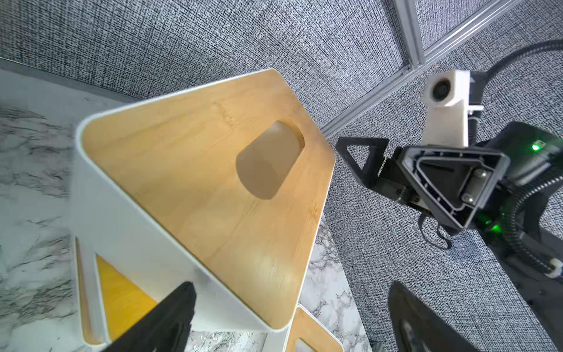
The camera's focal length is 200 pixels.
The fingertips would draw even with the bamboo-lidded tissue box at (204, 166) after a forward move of 3 cm.
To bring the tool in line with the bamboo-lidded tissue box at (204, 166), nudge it left.
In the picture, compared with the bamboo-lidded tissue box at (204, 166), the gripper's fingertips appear lower.
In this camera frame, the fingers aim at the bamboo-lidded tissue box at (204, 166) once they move up.
